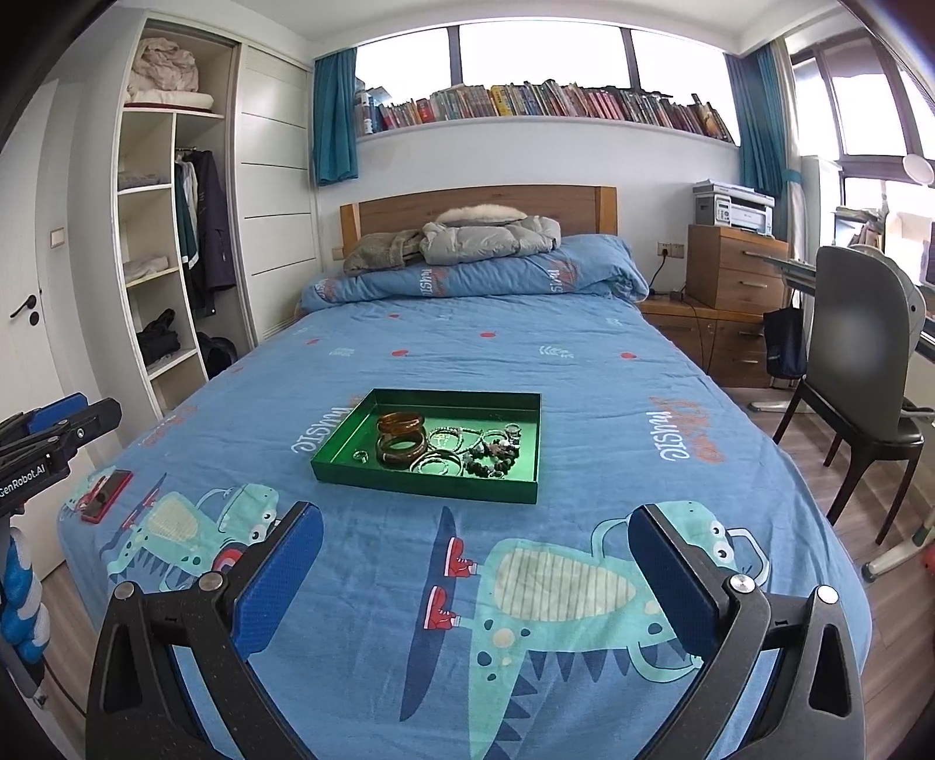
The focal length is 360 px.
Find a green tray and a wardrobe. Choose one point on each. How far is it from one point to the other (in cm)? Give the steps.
Green tray: pixel (482, 410), depth ≈ 60.4 cm
Wardrobe: pixel (270, 162), depth ≈ 139.6 cm
Offset in the image plane ≈ 171.3 cm
Depth offset = 139.6 − 60.4 = 79.2 cm
Total distance = √(offset in the image plane² + depth offset²) = √(171.3² + 79.2²) = 188.7 cm
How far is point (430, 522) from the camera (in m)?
0.39
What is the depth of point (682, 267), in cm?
177.1
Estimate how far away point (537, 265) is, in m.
1.43
